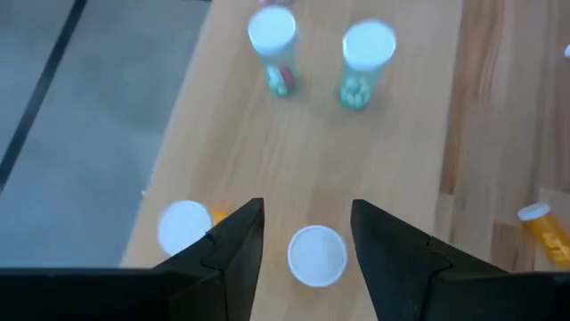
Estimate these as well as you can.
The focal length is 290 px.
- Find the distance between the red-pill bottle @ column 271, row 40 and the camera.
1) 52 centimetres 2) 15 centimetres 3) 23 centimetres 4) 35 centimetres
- 2
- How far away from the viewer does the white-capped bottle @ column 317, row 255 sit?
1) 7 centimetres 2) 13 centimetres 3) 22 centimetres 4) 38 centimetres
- 2
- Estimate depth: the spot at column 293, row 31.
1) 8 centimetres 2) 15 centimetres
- 2
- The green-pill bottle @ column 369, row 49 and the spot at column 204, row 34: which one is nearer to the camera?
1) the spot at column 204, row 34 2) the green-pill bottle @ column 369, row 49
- 2
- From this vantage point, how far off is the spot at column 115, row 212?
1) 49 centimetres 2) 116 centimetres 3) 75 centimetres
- 2
